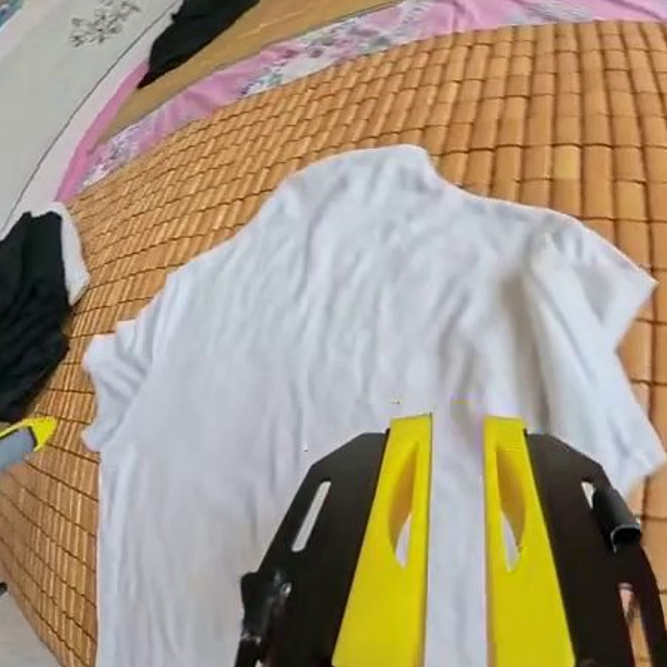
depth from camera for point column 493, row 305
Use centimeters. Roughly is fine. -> 24 centimeters.
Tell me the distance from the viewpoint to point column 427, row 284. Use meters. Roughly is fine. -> Maybe 0.28 meters.
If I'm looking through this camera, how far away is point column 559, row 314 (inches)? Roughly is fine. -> I'd say 9 inches.
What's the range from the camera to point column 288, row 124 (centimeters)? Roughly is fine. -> The camera is 48 centimeters from point column 288, row 124.
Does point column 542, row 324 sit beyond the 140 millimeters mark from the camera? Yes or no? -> Yes
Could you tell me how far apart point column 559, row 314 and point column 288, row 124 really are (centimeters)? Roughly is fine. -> About 40 centimeters, straight-line.
